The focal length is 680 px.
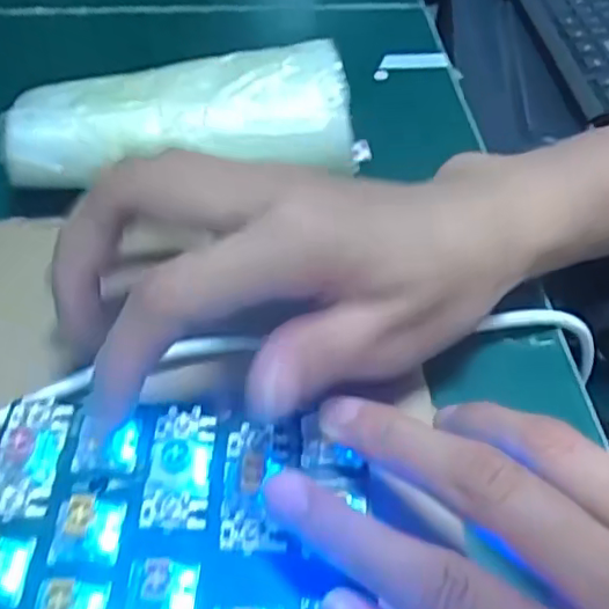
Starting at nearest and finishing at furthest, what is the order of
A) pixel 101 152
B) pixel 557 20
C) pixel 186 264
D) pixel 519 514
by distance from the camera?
pixel 519 514 < pixel 186 264 < pixel 101 152 < pixel 557 20

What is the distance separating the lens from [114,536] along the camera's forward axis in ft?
0.514

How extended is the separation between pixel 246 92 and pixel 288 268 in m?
0.122

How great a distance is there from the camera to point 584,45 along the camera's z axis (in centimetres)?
55.3

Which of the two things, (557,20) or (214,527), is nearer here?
(214,527)

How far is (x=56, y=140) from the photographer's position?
0.799 feet

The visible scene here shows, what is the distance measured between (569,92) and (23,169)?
18.59 inches

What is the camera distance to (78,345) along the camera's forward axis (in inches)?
7.30

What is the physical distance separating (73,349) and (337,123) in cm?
13.1

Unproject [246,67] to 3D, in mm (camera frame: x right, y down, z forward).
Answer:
(-23, -92, 266)

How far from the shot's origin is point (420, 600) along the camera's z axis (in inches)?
5.00

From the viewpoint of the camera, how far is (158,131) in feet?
0.815

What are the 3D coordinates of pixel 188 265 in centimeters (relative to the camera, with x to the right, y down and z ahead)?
(-2.7, -0.9, 15.7)

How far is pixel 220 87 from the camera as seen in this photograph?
260 mm

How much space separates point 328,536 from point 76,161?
0.552 ft

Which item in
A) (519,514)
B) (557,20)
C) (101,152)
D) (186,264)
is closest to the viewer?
(519,514)

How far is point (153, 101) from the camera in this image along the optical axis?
25.5 centimetres

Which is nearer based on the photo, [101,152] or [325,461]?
[325,461]

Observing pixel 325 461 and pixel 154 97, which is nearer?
pixel 325 461

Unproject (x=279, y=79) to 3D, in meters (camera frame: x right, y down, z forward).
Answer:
(-0.010, -0.086, 0.262)

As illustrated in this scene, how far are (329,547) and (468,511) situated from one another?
0.097 feet

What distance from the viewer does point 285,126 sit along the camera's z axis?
0.834 ft

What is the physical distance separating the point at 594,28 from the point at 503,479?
0.544m
